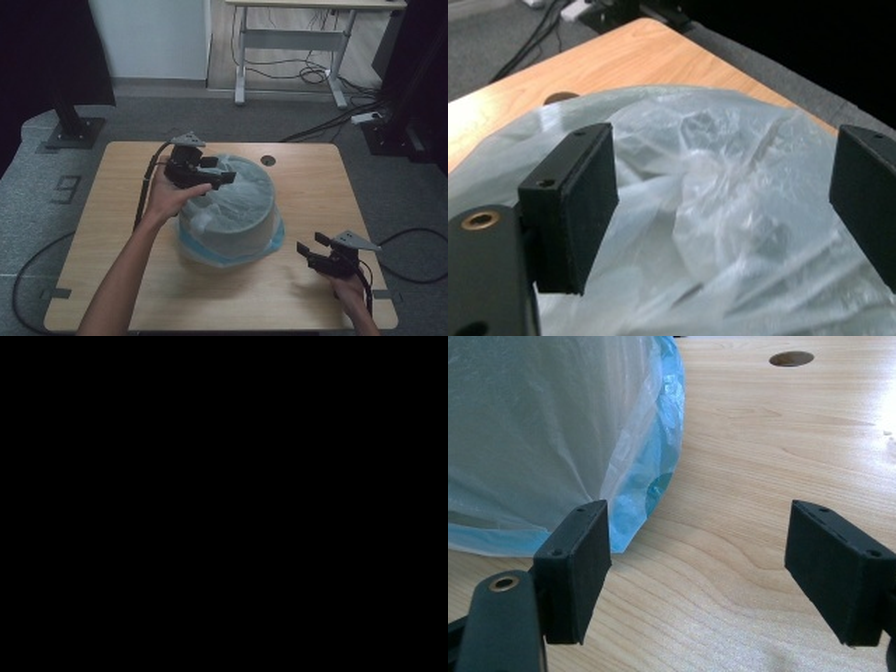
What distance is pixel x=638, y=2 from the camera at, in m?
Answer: 1.59
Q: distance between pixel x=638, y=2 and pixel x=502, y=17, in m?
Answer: 0.59
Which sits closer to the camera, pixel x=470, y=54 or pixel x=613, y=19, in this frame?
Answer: pixel x=470, y=54
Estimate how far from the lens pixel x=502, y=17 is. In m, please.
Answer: 1.61
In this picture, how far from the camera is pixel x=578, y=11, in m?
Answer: 1.70
